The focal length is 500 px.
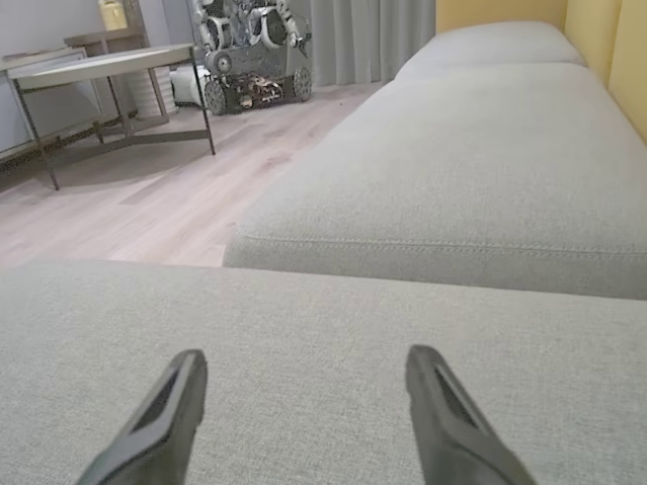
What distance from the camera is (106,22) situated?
3016mm

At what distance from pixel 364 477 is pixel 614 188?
1.724ft

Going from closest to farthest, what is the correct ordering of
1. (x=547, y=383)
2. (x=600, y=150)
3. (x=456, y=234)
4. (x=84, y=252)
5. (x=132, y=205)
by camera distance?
(x=547, y=383), (x=456, y=234), (x=600, y=150), (x=84, y=252), (x=132, y=205)

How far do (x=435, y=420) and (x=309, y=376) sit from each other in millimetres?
225

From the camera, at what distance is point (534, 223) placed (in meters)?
0.556

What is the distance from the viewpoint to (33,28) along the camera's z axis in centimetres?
286.5

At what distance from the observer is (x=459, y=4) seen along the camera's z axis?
2.688m

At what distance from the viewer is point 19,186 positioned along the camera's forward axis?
234.9 cm

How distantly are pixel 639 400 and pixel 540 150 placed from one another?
519 millimetres

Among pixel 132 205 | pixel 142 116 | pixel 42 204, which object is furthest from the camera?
pixel 142 116

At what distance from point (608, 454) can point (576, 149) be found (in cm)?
58.2

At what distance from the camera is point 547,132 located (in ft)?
2.605

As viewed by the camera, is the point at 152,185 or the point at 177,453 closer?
the point at 177,453

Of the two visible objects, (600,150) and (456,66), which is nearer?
(600,150)

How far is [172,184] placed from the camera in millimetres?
2085

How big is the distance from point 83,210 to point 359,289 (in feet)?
5.874

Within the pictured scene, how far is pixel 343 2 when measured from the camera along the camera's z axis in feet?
11.909

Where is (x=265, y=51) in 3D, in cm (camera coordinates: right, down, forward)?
(-37.6, -121.2, 341.2)

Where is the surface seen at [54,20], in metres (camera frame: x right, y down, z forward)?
(-1.557, -1.273, 3.003)

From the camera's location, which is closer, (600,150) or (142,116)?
(600,150)

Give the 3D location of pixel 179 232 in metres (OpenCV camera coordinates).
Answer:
(-0.461, -0.031, 1.602)

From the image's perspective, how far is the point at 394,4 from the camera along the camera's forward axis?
3553mm

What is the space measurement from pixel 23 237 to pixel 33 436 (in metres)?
1.699
